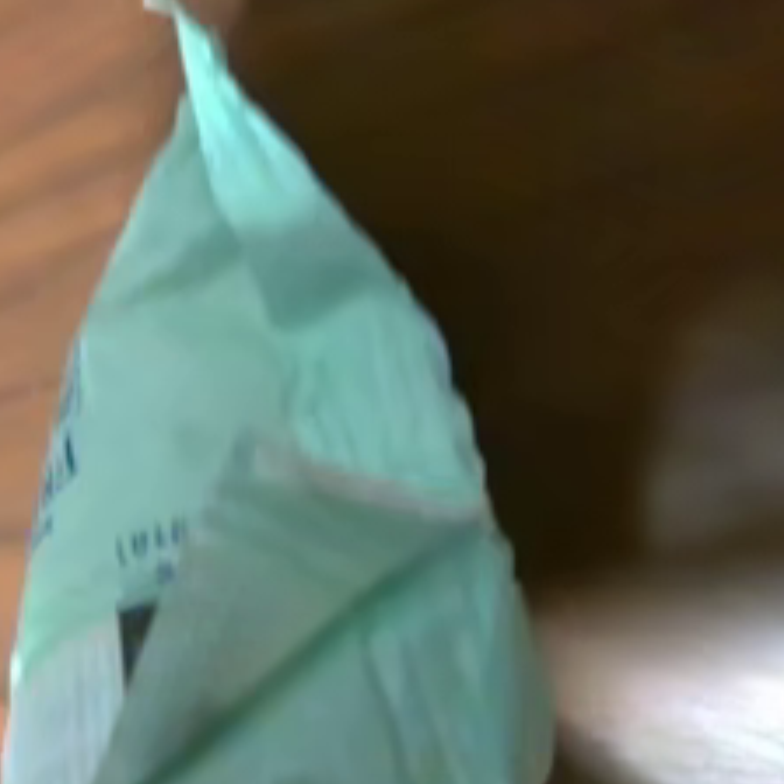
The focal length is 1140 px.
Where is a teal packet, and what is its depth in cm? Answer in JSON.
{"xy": [274, 768], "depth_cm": 6.2}
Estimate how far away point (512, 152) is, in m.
0.074
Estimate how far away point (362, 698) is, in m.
0.065
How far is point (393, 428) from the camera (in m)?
0.073
